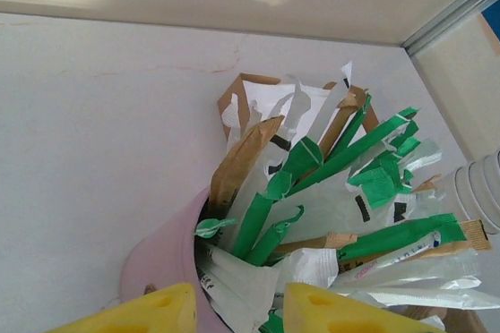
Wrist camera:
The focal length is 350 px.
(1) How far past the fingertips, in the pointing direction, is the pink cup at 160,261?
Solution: 95 mm
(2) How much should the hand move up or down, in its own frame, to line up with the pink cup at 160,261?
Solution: down 67 mm
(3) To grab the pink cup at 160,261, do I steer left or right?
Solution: left
